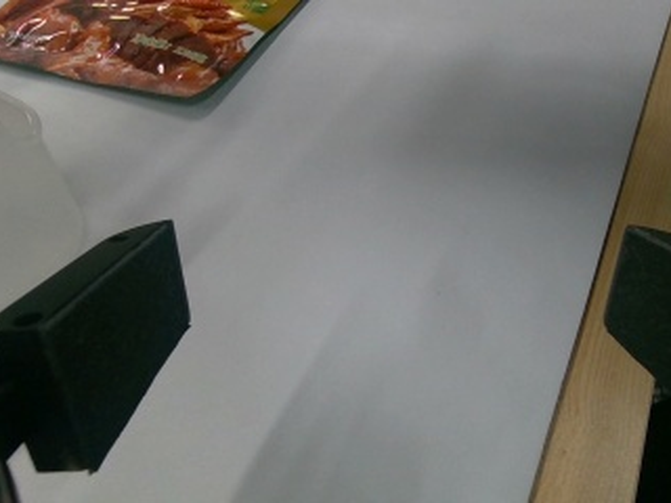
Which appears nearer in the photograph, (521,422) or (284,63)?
(521,422)

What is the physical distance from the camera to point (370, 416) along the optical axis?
0.14 m

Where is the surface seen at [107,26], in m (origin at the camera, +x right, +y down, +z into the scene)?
(-0.128, -0.127, 0.263)

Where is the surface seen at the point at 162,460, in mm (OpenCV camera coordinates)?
(-50, 61, 136)

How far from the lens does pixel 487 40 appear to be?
0.892 ft

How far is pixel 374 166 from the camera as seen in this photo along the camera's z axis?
20.9 centimetres

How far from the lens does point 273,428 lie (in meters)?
0.14

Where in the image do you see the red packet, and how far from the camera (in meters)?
(133, 42), 0.255 meters

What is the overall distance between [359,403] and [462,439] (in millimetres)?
33

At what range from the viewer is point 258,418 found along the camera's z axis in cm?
14.2

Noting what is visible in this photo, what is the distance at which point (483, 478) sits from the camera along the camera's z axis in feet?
0.42

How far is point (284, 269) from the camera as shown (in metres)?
0.18

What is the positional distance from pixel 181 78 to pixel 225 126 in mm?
39

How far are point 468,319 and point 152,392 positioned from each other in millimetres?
109

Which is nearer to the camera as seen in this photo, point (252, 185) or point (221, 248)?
point (221, 248)

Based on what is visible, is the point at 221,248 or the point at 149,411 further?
the point at 221,248

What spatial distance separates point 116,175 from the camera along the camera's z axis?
0.21 m

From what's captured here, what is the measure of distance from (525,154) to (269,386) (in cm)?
15.7
